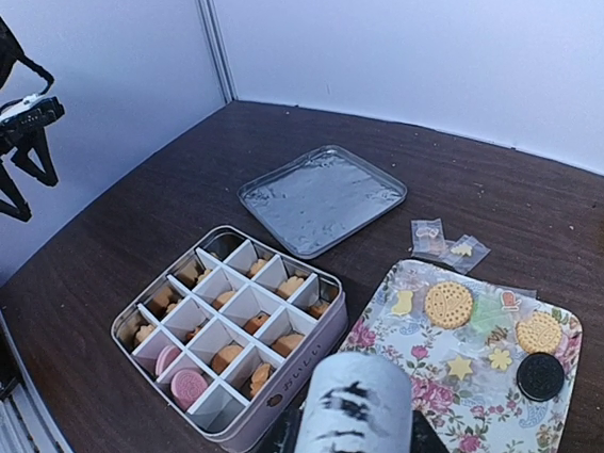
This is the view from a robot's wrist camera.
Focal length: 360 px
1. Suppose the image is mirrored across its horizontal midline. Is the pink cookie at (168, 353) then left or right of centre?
Left
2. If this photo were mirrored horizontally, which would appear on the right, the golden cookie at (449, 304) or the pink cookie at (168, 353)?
The pink cookie
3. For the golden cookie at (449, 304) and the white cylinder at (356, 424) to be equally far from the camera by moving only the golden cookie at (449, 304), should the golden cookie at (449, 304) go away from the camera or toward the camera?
Toward the camera
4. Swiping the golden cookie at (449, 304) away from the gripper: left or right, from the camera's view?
Right
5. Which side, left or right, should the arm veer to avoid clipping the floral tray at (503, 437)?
Left
